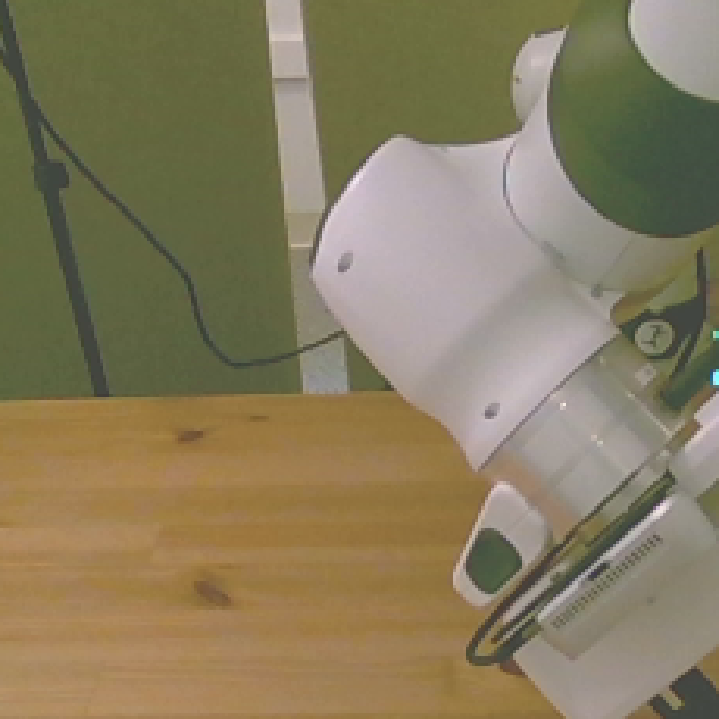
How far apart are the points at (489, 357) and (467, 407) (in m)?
0.024
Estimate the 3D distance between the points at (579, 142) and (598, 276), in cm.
7.6
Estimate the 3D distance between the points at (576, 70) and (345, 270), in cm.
12.2
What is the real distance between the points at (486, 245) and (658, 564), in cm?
15.1
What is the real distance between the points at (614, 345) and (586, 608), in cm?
11.9
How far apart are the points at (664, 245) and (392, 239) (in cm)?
11.1
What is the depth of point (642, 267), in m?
0.518
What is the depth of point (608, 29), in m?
0.453
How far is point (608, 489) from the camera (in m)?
0.487
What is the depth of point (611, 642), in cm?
53.9
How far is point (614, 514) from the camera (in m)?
0.501
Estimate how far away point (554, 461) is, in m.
0.490
